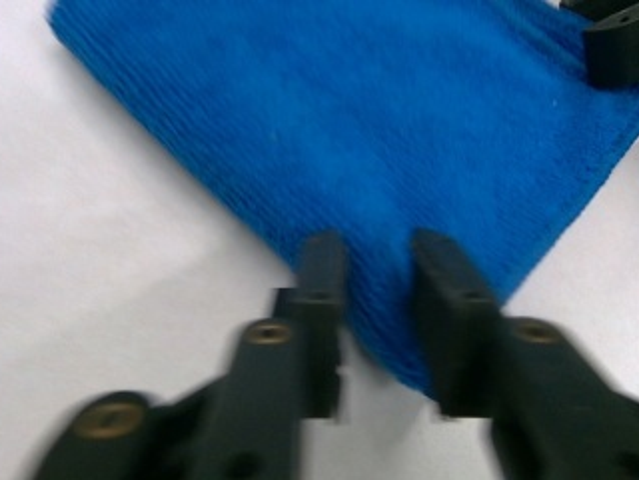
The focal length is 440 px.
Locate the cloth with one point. (356, 121)
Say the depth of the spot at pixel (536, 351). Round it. Around 6 cm.
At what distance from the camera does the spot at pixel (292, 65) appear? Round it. Around 13 cm.
